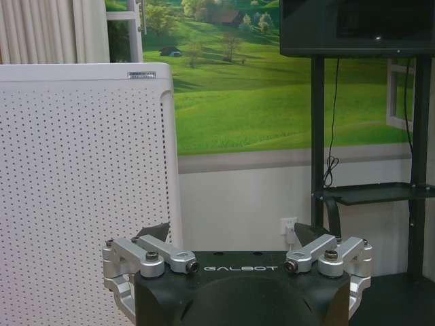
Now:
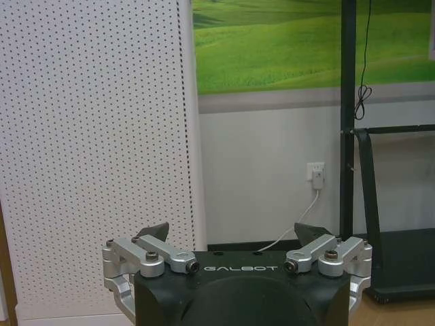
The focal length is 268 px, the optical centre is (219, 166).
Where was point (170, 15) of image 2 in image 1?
[154, 121]
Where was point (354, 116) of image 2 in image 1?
[323, 182]
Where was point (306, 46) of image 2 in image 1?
[279, 111]
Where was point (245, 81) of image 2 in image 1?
[223, 143]
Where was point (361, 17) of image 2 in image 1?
[328, 86]
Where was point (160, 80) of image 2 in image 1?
[143, 181]
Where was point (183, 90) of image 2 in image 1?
[166, 190]
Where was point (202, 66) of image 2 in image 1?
[181, 129]
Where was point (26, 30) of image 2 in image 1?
[6, 135]
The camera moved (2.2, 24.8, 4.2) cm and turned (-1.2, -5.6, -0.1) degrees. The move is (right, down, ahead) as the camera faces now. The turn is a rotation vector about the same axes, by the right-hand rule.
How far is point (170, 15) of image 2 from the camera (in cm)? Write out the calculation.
In image 1: (154, 121)
Lens distortion: small
With the camera's turn undone = (154, 121) rotated by (1.2, 5.6, 0.1) degrees = (181, 116)
Parallax in y = 116 − 15 = 101 px
Pixels from centre = 116 − 166 = -50 px
Depth = (focal length × move down − pixels from centre × move ahead) ÷ parallax = (268 × 24.8 − (-50) × 4.2) ÷ 101 = (6646.4 − (-210)) ÷ 101 = 6856.4 ÷ 101 = 67.9 cm
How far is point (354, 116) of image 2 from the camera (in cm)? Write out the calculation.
In image 1: (323, 182)
Lens distortion: small
With the camera's turn undone = (323, 182) rotated by (1.2, 5.6, 0.1) degrees = (354, 177)
Parallax in y = 177 − 116 = 61 px
Pixels from centre = 177 − 166 = 11 px
Depth = (focal length × move down − pixels from centre × move ahead) ÷ parallax = (268 × 24.8 − 11 × 4.2) ÷ 61 = (6646.4 − 46.2) ÷ 61 = 6600.2 ÷ 61 = 108.2 cm
